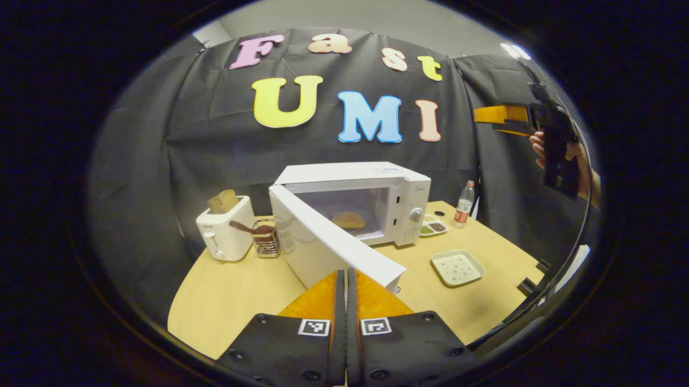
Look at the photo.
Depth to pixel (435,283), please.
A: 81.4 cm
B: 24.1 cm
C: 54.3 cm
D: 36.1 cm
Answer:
D: 36.1 cm
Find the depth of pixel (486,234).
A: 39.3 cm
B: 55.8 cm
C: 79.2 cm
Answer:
B: 55.8 cm
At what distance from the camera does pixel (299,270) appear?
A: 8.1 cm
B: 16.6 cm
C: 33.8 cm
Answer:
C: 33.8 cm
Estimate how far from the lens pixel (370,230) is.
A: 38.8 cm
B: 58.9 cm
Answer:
B: 58.9 cm
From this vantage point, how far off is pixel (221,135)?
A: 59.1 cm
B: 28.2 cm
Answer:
A: 59.1 cm
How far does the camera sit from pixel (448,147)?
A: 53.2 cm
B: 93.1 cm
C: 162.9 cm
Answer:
B: 93.1 cm
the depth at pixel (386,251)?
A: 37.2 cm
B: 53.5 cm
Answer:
B: 53.5 cm
